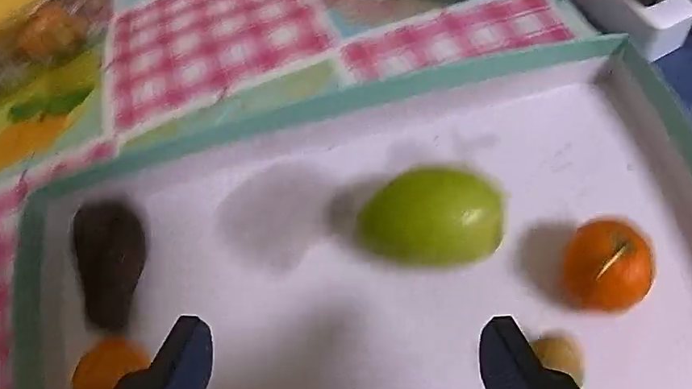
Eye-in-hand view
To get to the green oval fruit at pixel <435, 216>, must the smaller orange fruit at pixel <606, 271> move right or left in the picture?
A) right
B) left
B)
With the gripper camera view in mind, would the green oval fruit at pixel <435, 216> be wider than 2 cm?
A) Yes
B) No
A)
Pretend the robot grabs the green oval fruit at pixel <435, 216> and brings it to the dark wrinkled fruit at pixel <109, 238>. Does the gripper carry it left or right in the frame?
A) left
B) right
A)
